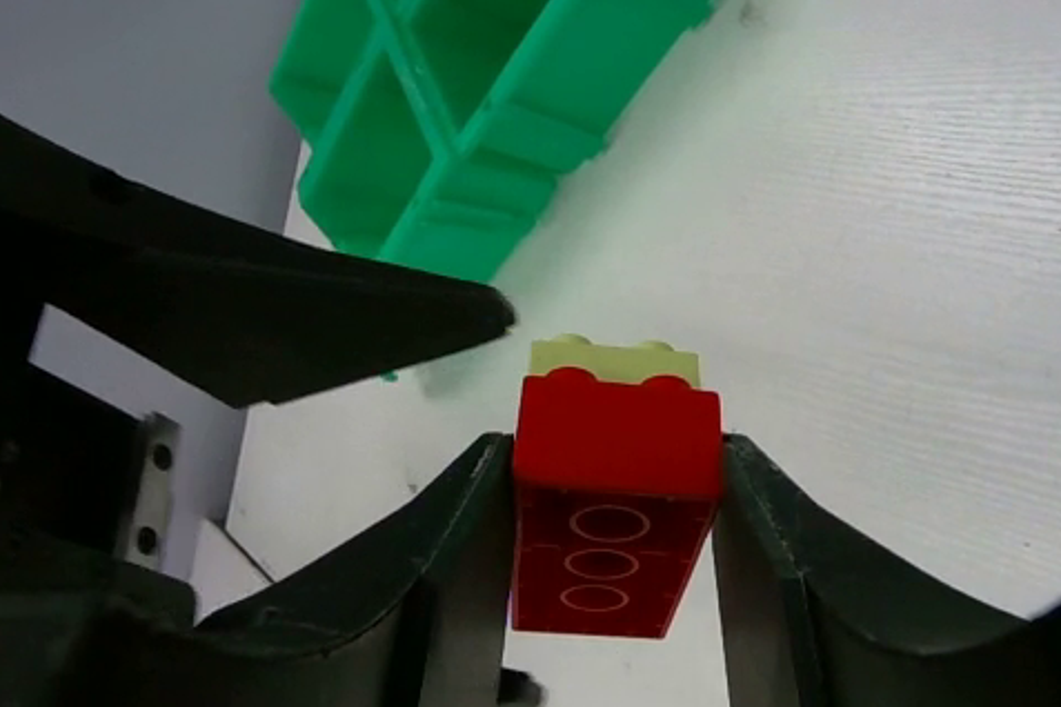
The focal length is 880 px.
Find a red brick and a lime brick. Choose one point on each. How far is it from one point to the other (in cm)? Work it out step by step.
Red brick: at (617, 467), depth: about 13.3 cm
Lime brick: at (617, 361), depth: about 16.1 cm
Difference across the image: about 1.5 cm
Depth difference = 16.1 - 13.3 = 2.8 cm
Distance = sqrt(difference across the image^2 + depth difference^2) = sqrt(1.5^2 + 2.8^2) = 3.2 cm
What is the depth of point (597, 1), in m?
0.40
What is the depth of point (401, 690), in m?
0.07
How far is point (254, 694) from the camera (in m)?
0.05
